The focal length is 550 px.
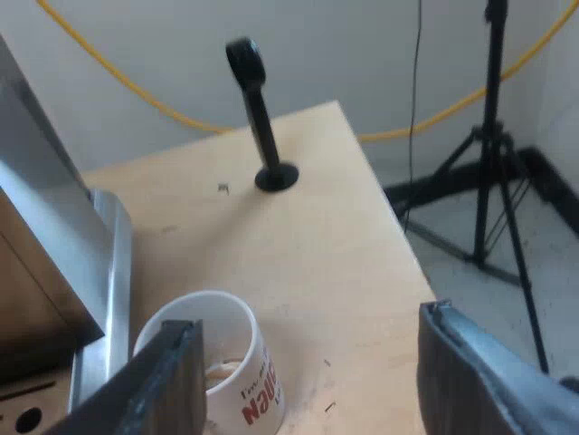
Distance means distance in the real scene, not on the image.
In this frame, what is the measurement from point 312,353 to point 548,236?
1201 mm

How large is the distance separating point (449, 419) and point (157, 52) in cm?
110.1

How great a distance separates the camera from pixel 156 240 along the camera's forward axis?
56.8cm

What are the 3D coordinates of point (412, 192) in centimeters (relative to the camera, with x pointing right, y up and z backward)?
(32.2, 9.9, -156.1)

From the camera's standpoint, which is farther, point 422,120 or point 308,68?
point 422,120

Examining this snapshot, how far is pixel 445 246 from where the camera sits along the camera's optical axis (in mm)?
1416

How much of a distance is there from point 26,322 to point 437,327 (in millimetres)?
383

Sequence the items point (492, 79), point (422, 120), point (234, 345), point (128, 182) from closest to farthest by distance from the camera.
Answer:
point (234, 345), point (128, 182), point (492, 79), point (422, 120)

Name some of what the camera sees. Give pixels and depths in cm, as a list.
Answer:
- wooden table (317, 245): 52.4 cm
- espresso machine (54, 245): 38.6 cm
- black knob (260, 118): 54.1 cm
- tripod (493, 172): 120.5 cm
- white mug (237, 374): 33.3 cm

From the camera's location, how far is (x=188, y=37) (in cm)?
108.3

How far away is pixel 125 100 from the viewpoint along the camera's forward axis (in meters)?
1.135

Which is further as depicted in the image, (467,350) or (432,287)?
(432,287)

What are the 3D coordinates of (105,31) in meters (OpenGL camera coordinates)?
(-0.358, 0.365, -1.036)

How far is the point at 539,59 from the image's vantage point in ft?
4.476

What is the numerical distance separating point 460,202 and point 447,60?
1.496 feet

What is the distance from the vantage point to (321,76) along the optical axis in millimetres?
1231

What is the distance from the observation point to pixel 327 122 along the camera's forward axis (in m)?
0.658

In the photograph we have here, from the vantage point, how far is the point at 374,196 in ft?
1.823
